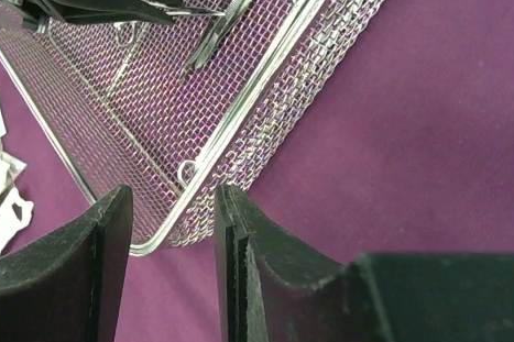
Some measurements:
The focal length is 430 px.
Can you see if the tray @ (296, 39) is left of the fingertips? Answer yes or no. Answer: No
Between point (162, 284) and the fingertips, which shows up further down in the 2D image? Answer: Point (162, 284)
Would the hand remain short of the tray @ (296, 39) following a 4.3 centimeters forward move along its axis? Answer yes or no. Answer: Yes
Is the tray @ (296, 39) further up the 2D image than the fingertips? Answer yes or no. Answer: Yes
